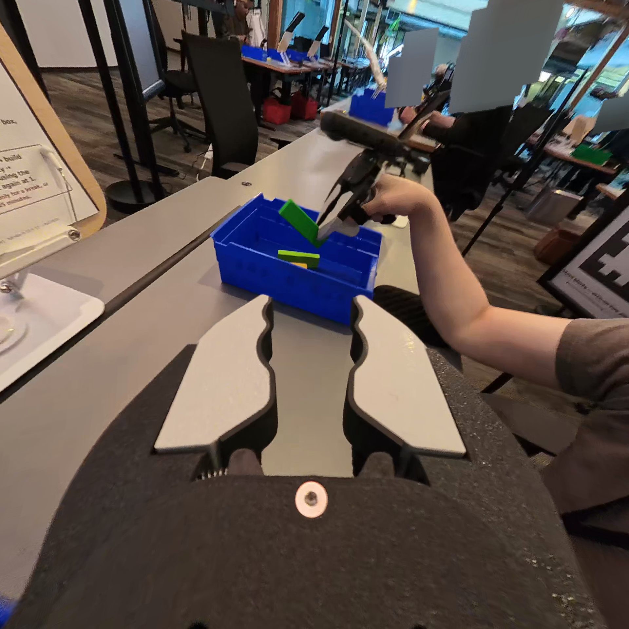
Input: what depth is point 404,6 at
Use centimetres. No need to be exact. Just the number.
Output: 488
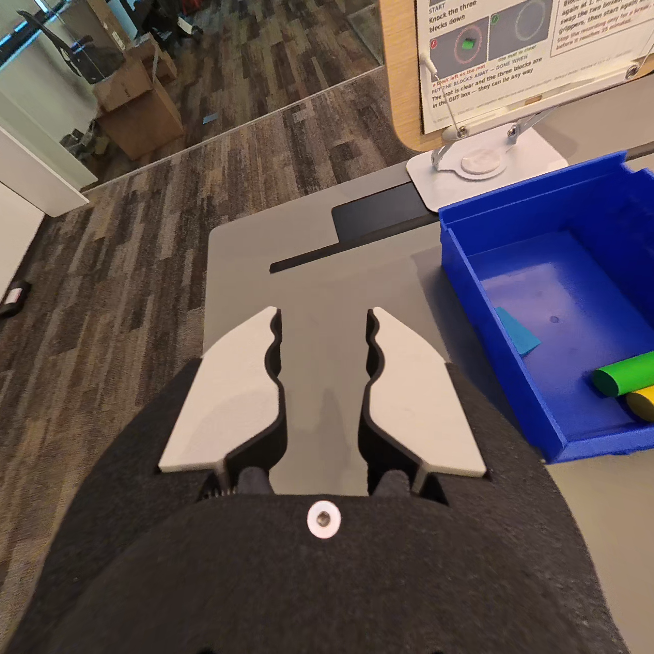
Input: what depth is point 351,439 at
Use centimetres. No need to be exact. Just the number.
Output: 35
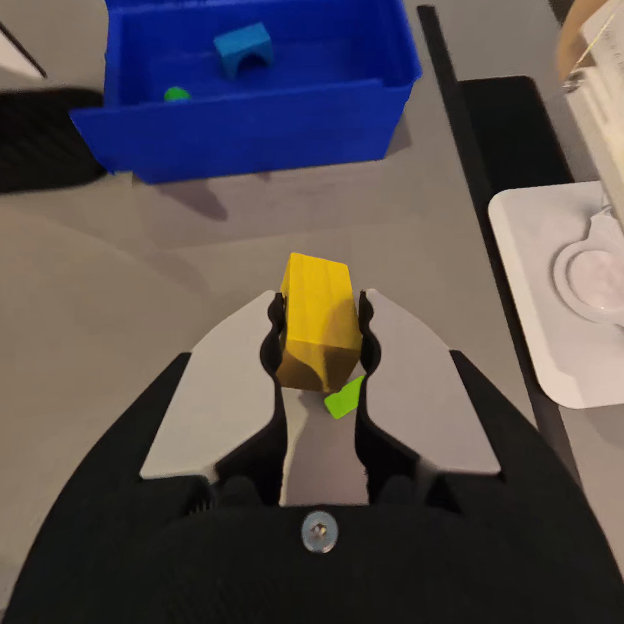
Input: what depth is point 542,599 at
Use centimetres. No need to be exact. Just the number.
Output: 4
